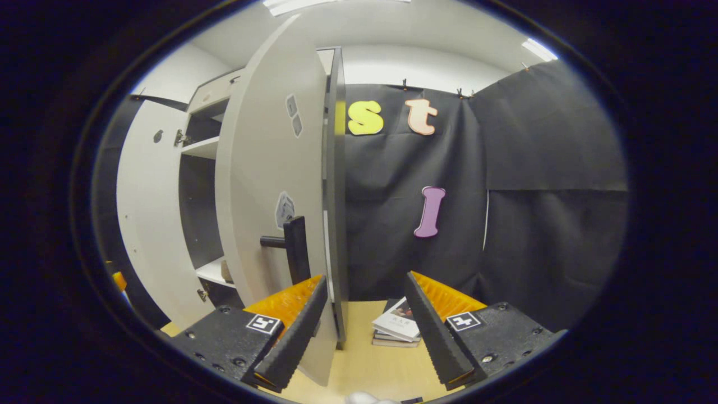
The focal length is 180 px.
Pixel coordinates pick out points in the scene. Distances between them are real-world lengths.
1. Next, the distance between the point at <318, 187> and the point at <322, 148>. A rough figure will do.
9 centimeters.
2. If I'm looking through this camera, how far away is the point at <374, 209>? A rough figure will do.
91 centimeters.
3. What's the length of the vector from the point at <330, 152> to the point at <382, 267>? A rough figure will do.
78 centimeters.
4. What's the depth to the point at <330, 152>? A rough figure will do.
33 centimeters.
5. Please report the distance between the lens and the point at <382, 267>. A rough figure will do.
91 centimeters.
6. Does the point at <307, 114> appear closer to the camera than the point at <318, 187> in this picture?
Yes.
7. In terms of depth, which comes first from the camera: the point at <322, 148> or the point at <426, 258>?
The point at <322, 148>.
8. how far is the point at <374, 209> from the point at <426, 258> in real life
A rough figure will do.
42 centimeters.
